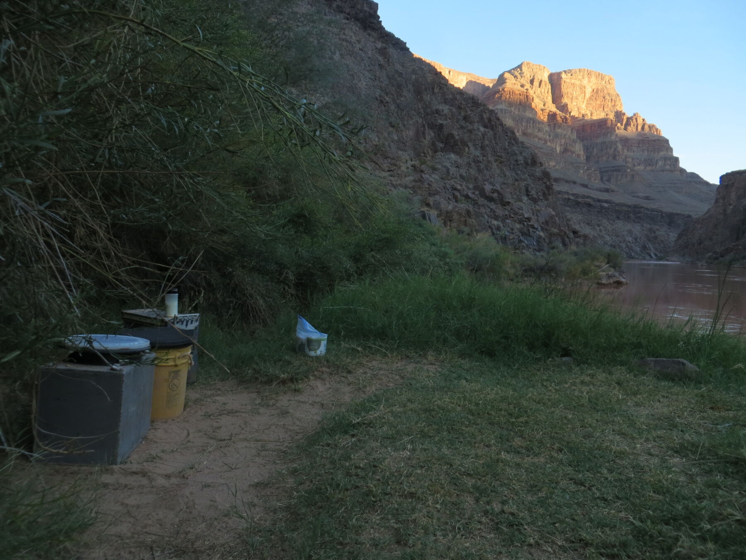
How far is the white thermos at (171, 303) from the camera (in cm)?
464.5
